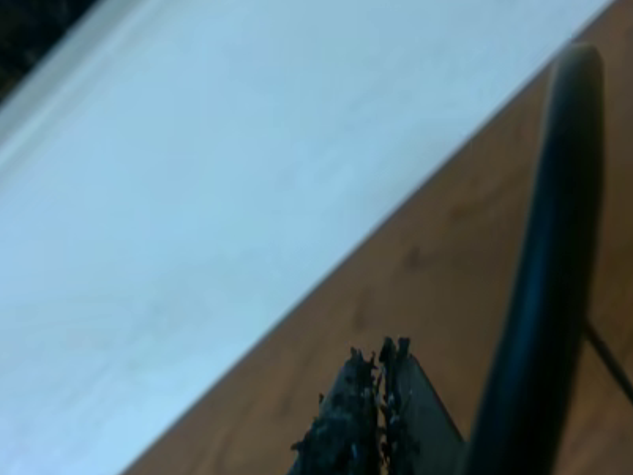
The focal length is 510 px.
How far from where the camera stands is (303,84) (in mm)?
513

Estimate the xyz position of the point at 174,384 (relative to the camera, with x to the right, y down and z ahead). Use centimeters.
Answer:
(-17.8, 18.5, 67.4)

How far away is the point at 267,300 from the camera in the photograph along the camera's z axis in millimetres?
656

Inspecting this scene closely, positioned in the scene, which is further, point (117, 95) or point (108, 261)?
point (108, 261)

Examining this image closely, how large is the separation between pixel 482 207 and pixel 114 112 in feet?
1.28

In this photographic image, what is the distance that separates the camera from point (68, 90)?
453mm

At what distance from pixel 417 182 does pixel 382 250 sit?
0.10 metres

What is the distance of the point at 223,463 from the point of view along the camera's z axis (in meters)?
0.62

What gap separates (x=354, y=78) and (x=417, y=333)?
279 millimetres

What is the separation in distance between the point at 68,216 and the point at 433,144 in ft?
1.33

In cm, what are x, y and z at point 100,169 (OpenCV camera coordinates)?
(-19.8, -6.3, 49.0)

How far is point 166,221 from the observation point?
543 millimetres

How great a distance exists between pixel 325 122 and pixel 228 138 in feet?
0.34

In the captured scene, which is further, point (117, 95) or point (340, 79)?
point (340, 79)

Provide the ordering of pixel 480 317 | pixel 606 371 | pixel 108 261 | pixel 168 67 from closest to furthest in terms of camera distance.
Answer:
pixel 606 371, pixel 168 67, pixel 480 317, pixel 108 261

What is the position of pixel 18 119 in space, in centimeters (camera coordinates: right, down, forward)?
(-25.9, -10.4, 46.7)

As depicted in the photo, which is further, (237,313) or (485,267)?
(237,313)

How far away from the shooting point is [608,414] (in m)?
0.40

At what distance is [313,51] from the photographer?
19.58 inches

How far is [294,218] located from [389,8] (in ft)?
0.82

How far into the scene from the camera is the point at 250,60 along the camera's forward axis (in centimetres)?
48.2

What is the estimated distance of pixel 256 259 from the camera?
2.016 ft

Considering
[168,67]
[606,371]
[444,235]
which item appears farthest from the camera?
[444,235]
